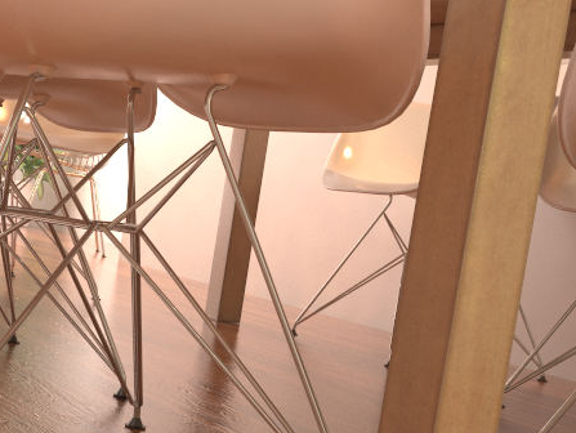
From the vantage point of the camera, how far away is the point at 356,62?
3.58ft

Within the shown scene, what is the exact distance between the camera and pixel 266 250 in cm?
445

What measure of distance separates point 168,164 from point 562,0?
428 centimetres

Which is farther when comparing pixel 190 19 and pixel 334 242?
pixel 334 242

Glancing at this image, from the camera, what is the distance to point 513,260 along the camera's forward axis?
102 centimetres

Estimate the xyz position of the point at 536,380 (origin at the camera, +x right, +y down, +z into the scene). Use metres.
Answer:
(0.64, 0.43, 2.94)

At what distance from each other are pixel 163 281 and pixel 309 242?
0.65 metres

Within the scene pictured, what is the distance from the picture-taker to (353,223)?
158 inches

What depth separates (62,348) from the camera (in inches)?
84.2

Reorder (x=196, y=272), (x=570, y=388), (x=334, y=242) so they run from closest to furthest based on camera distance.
(x=570, y=388) → (x=334, y=242) → (x=196, y=272)

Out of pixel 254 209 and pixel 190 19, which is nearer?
pixel 190 19

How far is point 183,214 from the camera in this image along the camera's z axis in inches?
199

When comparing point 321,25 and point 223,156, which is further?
point 223,156

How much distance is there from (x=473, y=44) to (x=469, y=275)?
202 millimetres

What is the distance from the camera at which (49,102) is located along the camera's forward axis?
6.15 feet

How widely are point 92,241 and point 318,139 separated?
3.25 m

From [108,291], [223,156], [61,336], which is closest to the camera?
[223,156]

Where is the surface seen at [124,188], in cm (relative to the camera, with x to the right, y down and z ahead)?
(-104, -17, 725)

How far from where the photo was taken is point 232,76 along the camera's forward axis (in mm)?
1132

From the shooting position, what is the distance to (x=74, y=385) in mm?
1746

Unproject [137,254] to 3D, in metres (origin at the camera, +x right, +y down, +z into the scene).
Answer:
(-0.17, 0.04, 1.25)

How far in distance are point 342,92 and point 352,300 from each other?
2836mm

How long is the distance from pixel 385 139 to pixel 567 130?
6.44 feet
